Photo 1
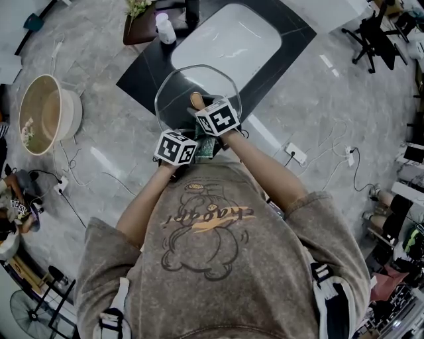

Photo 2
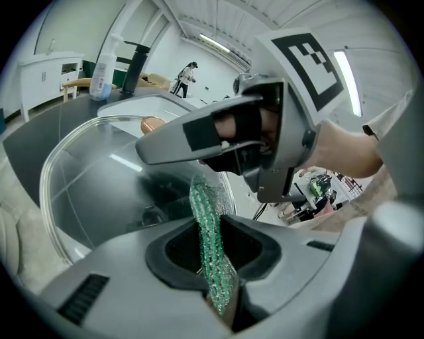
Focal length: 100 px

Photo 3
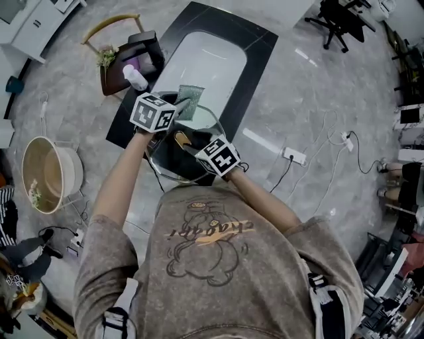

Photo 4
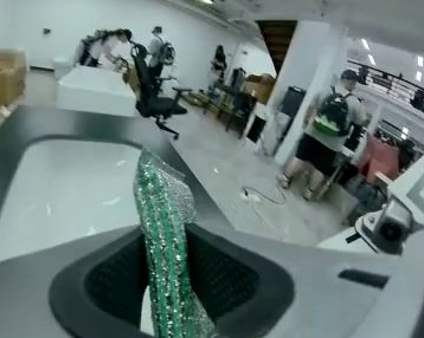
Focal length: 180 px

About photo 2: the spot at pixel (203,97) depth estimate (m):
4.07
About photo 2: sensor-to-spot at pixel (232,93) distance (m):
3.90
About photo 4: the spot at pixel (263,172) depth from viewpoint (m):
2.73
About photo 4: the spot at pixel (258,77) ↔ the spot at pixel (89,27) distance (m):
4.15
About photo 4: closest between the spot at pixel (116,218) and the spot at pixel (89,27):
spot at pixel (116,218)
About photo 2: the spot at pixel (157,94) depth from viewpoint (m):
0.42
